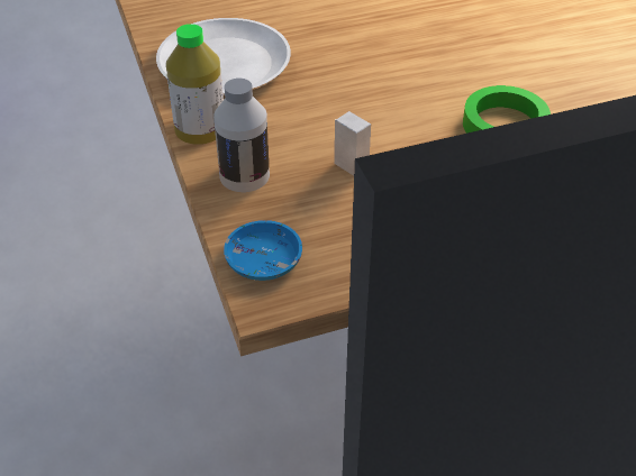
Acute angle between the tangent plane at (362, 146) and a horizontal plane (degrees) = 90
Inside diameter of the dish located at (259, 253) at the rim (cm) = 8
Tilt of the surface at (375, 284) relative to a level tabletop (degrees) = 90
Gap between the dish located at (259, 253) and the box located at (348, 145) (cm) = 12
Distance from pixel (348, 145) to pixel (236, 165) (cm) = 13
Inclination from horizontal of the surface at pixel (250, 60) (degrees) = 0
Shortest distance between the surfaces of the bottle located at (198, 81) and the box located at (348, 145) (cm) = 15
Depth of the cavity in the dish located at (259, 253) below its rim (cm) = 1
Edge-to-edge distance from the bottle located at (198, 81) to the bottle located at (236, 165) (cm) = 5
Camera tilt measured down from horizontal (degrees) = 45
